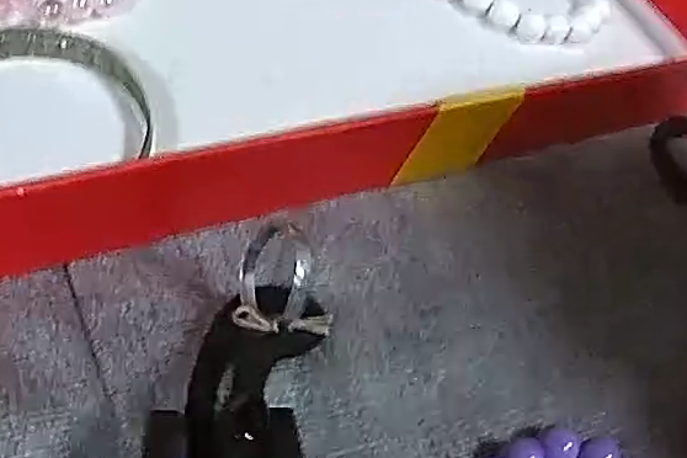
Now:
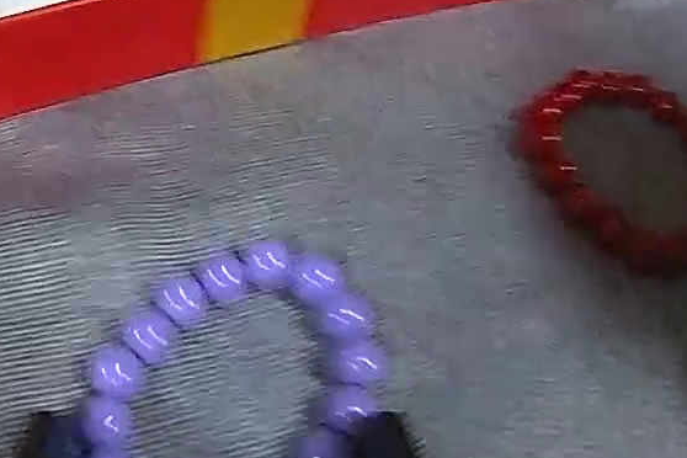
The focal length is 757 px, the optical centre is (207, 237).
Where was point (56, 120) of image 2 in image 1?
[254, 239]
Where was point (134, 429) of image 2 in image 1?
out of view
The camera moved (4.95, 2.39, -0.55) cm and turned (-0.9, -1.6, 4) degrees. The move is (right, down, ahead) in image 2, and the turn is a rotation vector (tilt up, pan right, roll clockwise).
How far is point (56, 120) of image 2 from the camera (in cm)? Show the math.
Same point in image 1: (254, 239)
Lens distortion: small
Corrected for the turn = (254, 239) rotated by (0.9, 1.6, -4) degrees = (275, 223)
Shift in x = 275 - 56 = 219 px
Pixels from centre = 275 - 207 = 68 px
Depth = (focal length * move right - pixels from centre * move ahead) / shift = (757 * 4.95 - 68 * (-0.55)) / 219 = (3747.15 - (-37.4)) / 219 = 3784.55 / 219 = 17.3 cm
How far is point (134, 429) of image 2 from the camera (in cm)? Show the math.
Same point in image 1: out of view, so can't triangulate
Estimated depth ≈ 12.9 cm
